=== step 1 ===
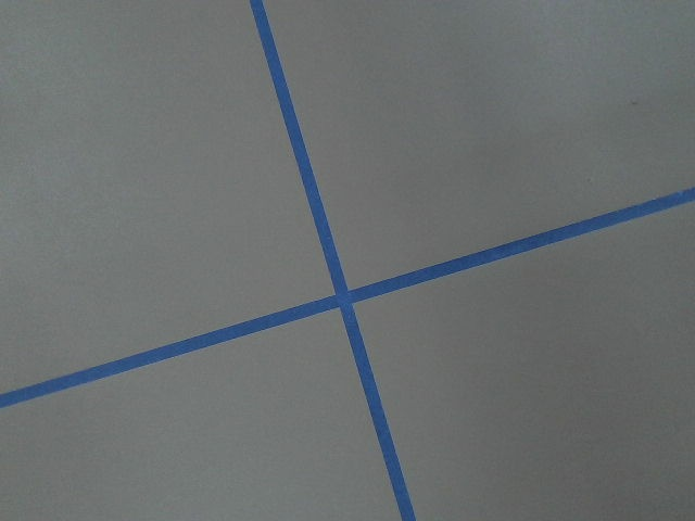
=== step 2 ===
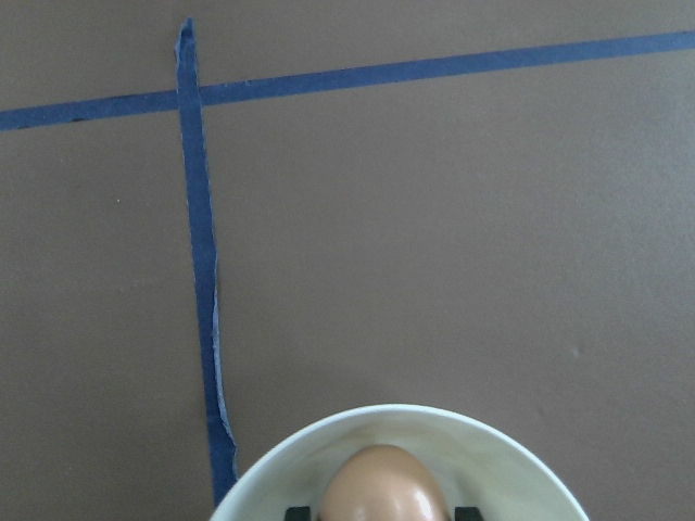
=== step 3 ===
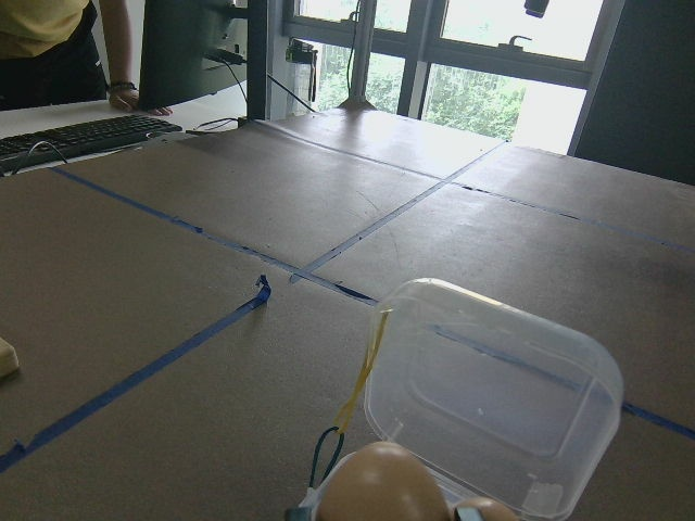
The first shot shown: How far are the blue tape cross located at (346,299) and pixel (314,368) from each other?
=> Best guess: 58 millimetres.
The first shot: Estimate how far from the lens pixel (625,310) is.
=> Close to 379 millimetres.
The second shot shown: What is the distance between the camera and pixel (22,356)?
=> Estimated at 192 millimetres.
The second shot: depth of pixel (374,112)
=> It's about 227 millimetres away.
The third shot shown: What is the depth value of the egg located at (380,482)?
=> I'd say 154 millimetres.
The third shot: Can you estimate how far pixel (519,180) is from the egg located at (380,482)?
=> The distance is about 799 millimetres.
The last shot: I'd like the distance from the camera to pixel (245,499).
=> I'd estimate 268 millimetres.
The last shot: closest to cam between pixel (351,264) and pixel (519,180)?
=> That's pixel (351,264).
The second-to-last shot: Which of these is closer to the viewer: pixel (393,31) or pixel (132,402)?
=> Going with pixel (132,402).
